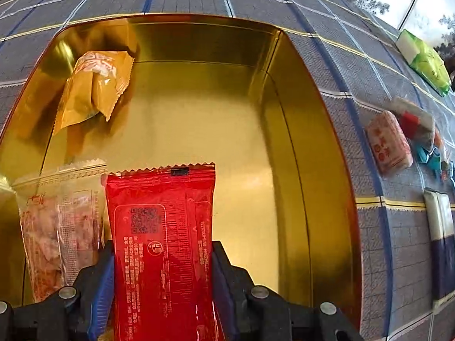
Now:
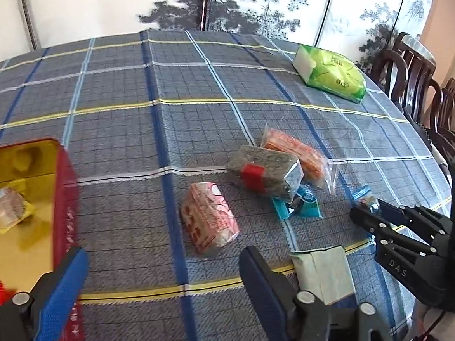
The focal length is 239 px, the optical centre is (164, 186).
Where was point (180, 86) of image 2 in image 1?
[325, 29]
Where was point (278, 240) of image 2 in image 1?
[417, 180]
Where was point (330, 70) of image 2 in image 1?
[429, 61]
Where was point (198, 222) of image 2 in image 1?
[390, 143]
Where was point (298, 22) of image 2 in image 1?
[387, 6]
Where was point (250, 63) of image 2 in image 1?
[367, 31]
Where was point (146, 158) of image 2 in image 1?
[326, 80]
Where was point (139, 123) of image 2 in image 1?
[307, 48]
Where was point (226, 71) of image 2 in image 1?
[353, 30]
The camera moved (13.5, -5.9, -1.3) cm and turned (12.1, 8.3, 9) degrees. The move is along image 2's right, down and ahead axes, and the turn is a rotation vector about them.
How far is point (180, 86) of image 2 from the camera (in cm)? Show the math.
In image 1: (325, 29)
Lens distortion: too large to triangulate
Estimated depth ≈ 31.2 cm
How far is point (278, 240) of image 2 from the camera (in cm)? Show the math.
In image 1: (417, 180)
Lens distortion: too large to triangulate
Estimated depth ≈ 18.7 cm
